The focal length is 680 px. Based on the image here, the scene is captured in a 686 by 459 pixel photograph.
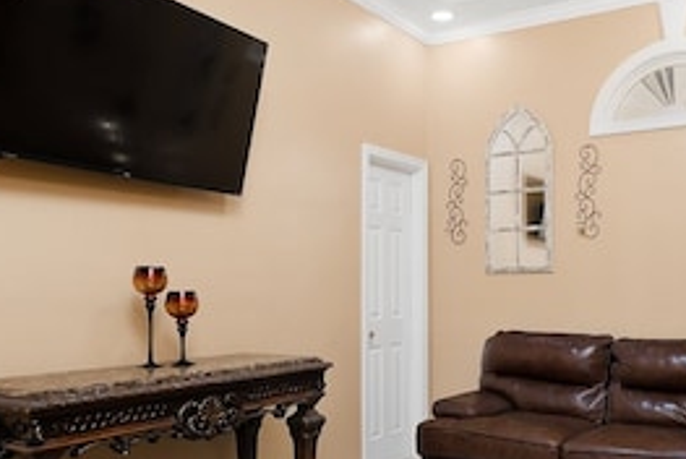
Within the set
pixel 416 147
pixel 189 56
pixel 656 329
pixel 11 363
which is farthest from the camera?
pixel 416 147

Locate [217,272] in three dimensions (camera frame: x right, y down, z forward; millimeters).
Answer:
(-591, 238, 3596)

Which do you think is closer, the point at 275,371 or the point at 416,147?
the point at 275,371

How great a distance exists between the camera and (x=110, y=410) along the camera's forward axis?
97.3 inches

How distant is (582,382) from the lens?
390 cm

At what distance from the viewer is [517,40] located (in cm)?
479

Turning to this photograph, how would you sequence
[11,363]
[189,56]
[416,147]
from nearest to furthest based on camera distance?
[11,363], [189,56], [416,147]

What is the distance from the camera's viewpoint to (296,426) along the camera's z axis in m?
3.22

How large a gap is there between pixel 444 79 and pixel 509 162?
33.1 inches

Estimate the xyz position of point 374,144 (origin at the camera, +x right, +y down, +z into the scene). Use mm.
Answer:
(252, -537, 4606)

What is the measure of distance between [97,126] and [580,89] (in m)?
2.97

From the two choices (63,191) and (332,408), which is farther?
(332,408)

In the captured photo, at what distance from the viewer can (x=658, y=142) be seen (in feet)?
13.4

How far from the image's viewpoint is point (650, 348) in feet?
12.2

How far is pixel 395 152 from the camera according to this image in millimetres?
4774

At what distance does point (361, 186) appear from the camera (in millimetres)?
4476

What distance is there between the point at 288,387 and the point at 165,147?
1206mm

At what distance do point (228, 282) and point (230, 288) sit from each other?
0.03 metres

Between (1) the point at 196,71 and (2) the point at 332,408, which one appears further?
(2) the point at 332,408

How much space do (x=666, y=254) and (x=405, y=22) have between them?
2420 mm

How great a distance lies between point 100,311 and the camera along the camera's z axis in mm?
3102

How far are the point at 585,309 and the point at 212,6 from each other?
279cm

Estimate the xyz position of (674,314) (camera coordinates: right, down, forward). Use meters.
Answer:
(2.08, 0.52, 3.90)
